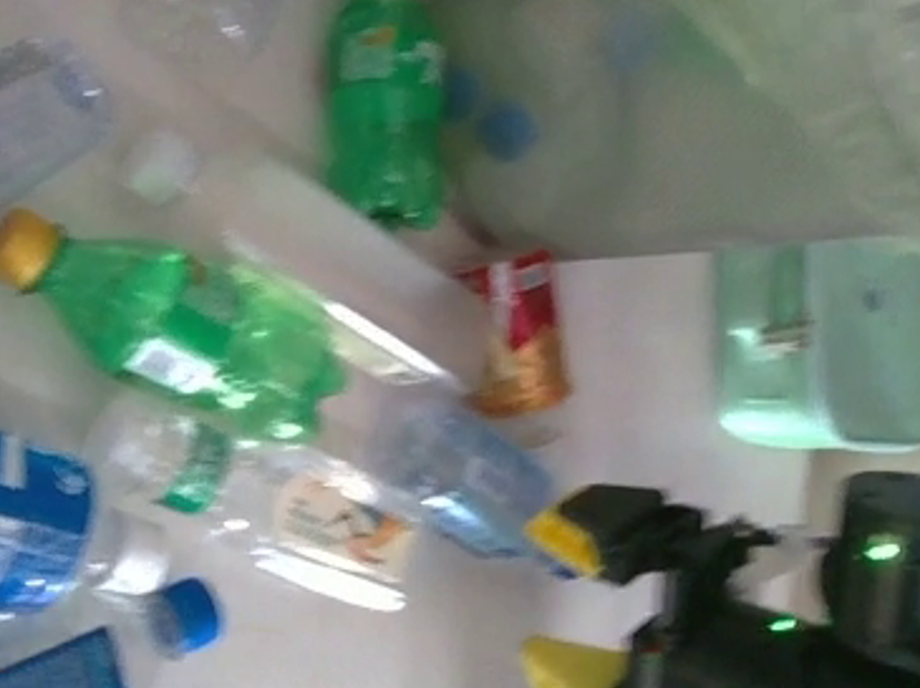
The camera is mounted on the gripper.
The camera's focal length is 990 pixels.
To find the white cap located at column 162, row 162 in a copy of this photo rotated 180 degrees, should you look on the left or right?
right

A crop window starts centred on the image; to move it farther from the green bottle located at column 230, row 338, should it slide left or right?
right

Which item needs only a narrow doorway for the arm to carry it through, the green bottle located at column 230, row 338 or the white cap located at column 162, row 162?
the white cap

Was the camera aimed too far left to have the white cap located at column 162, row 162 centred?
no

